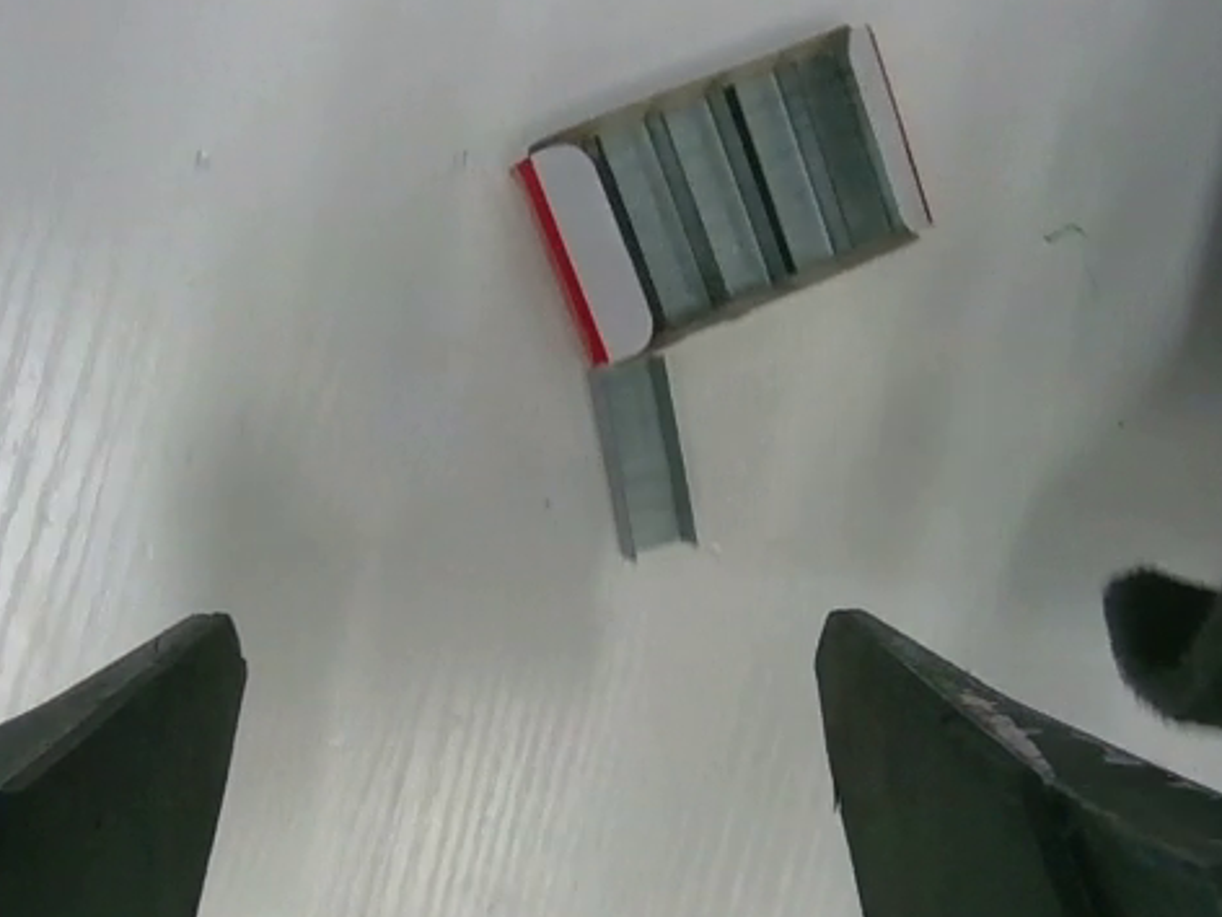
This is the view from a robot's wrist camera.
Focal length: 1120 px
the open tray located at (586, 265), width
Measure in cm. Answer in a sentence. The open tray located at (586, 265) has a width of 4.2 centimetres.
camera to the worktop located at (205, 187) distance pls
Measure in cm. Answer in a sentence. The z-distance from the camera to the worktop located at (205, 187) is 18.6 centimetres.
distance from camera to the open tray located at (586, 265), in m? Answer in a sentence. Seen from the camera, the open tray located at (586, 265) lies at a depth of 0.194 metres.
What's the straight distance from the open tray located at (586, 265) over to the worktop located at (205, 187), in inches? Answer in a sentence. The distance of the open tray located at (586, 265) from the worktop located at (205, 187) is about 2.6 inches.
